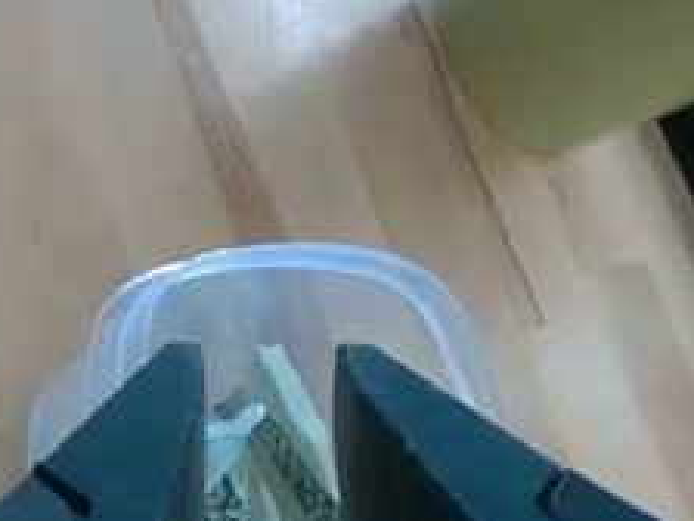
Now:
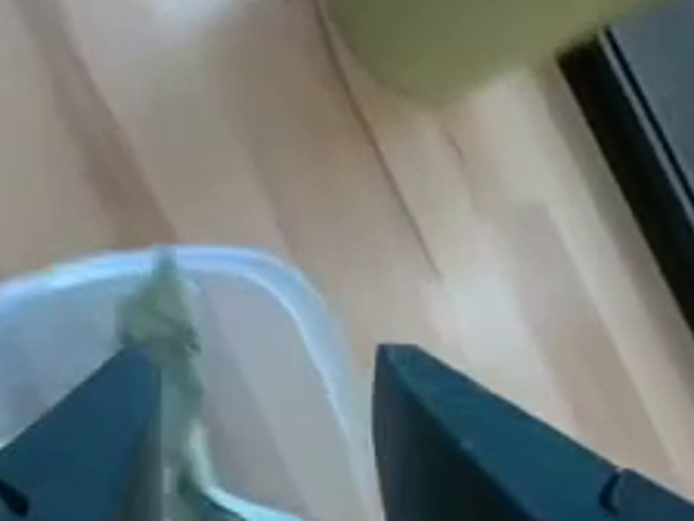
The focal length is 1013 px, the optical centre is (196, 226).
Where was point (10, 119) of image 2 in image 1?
[148, 122]
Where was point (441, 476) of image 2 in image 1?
on the gripper
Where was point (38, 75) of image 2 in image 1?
[175, 84]
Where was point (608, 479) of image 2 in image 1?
on the gripper
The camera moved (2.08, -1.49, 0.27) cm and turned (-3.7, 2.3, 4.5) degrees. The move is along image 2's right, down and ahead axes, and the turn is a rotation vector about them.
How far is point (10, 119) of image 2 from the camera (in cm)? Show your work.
Same point in image 1: (148, 122)
Lens distortion: small
Corrected for the turn = (148, 122) rotated by (3.7, -2.3, -4.5) degrees = (96, 61)
Shift in x = 96 − 10 = 86 px
Pixels from centre = 96 − 196 = -100 px
Depth = (focal length × move right − pixels from centre × move ahead) / shift = (1013 × 2.08 − (-100) × 0.27) / 86 = (2107.04 − (-27)) / 86 = 2134.04 / 86 = 24.8 cm
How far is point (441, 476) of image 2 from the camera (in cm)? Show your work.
Same point in image 1: it moves with the camera, so can't triangulate
Depth by eye ≈ 8.7 cm
